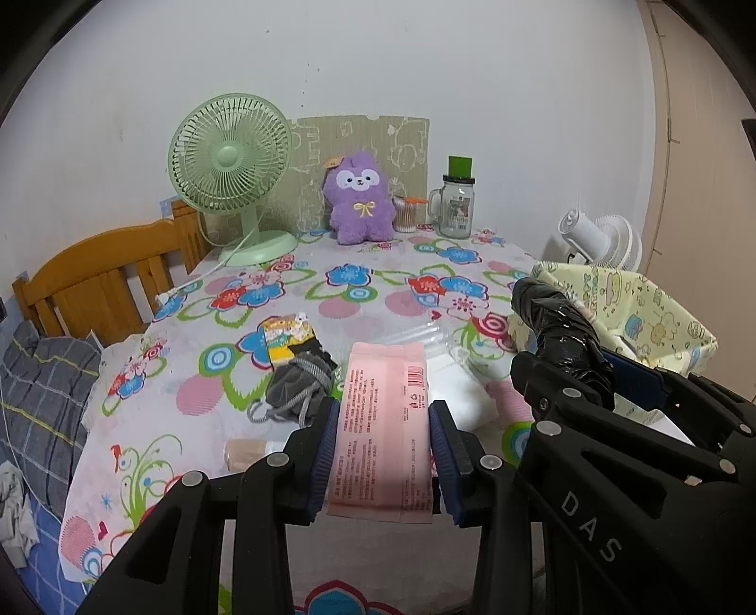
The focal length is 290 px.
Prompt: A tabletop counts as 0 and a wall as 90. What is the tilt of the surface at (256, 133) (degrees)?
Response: 85

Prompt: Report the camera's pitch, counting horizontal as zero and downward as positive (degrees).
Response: 31

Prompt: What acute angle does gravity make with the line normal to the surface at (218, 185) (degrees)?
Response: 76

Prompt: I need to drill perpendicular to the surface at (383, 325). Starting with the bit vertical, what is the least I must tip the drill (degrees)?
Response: 0

